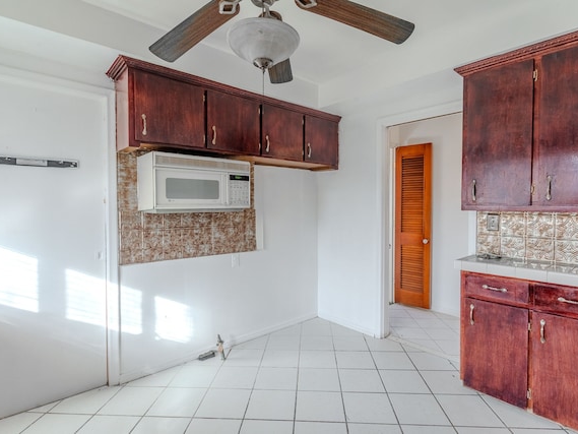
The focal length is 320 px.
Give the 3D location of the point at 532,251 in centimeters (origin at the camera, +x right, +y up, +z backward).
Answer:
(174, -25, -227)

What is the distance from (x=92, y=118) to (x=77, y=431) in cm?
201

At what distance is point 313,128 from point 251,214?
1050 millimetres

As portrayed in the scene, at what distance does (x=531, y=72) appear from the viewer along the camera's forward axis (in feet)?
6.51

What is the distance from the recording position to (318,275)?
151 inches

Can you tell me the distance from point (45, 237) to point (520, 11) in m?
3.37

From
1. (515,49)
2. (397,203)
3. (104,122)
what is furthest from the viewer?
(397,203)

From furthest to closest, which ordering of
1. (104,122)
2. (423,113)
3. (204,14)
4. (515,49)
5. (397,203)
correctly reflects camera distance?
1. (397,203)
2. (423,113)
3. (104,122)
4. (515,49)
5. (204,14)

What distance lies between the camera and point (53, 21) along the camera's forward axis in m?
1.86

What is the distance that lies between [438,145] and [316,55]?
83.9 inches

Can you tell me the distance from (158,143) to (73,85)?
71 cm

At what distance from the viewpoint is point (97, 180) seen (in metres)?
2.37

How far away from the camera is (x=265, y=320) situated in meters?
3.35

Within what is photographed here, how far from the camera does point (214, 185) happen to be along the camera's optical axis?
2.51 m

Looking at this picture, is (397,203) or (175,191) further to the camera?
(397,203)

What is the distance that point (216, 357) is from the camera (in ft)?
9.34

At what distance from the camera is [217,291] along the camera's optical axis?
117 inches

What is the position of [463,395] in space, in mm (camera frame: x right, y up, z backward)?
(1199, -1227, -2200)

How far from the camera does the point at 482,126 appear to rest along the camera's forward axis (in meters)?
2.19

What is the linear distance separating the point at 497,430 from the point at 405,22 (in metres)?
2.25

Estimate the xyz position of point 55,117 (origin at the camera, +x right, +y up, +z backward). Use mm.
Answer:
(-1560, 665, -2210)

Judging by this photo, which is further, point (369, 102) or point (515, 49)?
point (369, 102)

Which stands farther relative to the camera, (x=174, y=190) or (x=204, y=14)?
(x=174, y=190)
